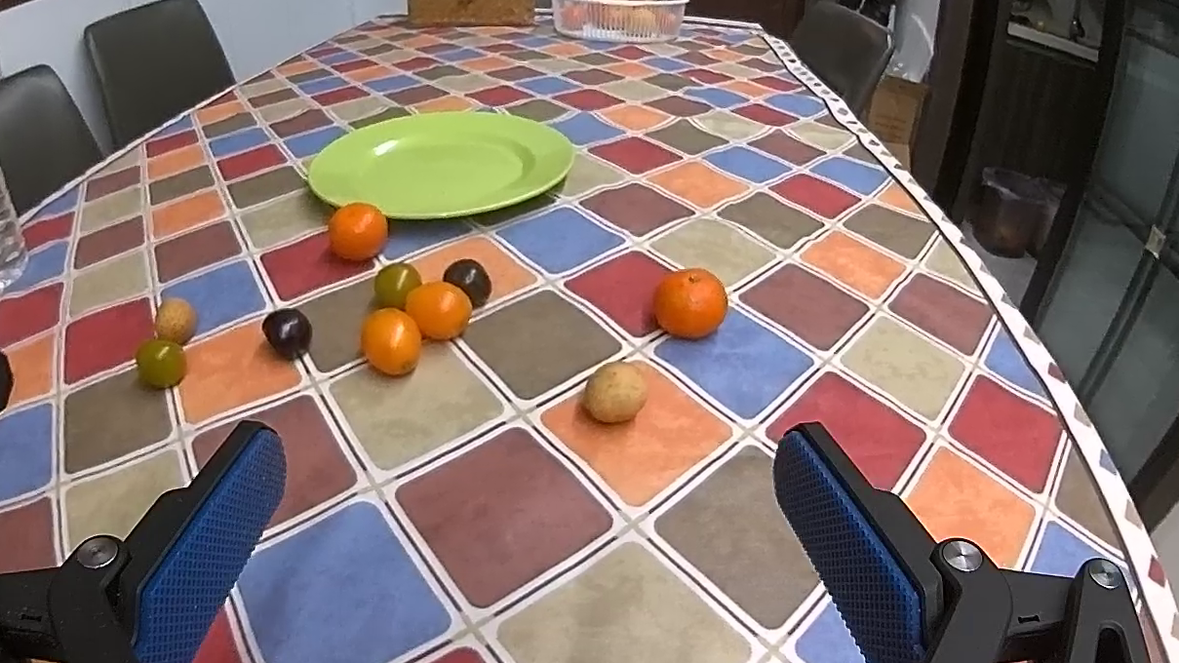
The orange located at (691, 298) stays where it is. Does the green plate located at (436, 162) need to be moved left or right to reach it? right
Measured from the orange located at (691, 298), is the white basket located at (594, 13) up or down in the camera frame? up
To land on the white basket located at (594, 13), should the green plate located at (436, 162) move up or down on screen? up
